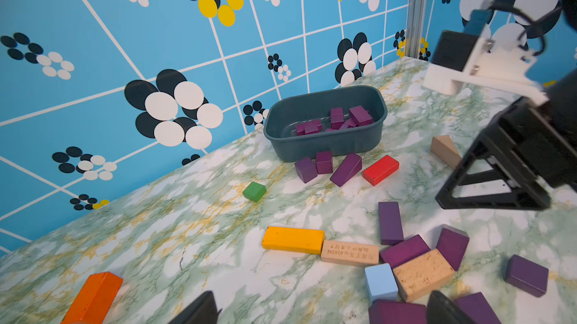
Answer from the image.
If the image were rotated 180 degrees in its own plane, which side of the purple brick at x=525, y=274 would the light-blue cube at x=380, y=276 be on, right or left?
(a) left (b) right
(b) right
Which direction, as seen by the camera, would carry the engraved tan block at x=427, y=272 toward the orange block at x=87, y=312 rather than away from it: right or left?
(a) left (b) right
(a) left
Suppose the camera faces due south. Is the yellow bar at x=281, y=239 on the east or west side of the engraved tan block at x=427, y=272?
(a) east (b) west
(a) east
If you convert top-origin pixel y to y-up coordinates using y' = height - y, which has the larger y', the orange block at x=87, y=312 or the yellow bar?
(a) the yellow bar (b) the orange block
(a) the yellow bar
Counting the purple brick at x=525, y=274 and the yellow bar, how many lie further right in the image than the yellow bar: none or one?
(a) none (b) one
(b) one
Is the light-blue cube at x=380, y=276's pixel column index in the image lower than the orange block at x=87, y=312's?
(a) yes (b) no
(b) no
